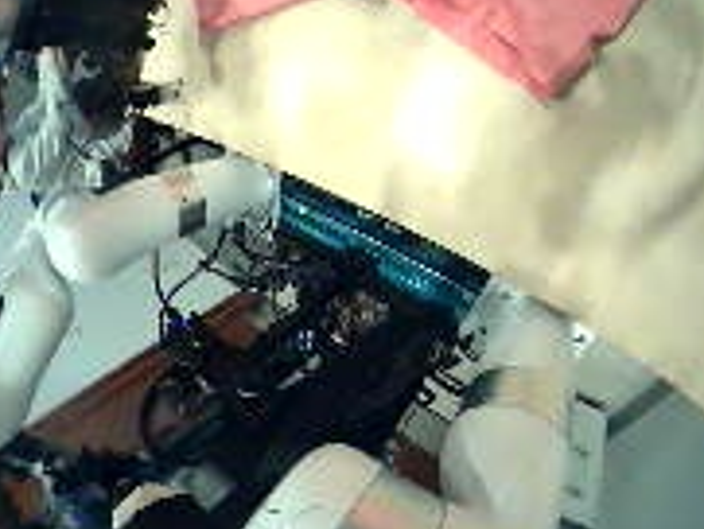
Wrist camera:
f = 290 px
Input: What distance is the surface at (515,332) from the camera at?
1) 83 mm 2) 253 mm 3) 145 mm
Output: 2
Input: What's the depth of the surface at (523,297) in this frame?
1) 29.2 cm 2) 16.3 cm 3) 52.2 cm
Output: 1
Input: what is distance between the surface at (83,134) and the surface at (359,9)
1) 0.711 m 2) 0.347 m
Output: 2
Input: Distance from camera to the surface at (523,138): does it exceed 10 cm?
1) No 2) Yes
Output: 2
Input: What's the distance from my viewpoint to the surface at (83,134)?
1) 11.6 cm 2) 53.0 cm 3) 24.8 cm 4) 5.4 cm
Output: 3
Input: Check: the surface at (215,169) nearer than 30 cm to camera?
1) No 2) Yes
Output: 1
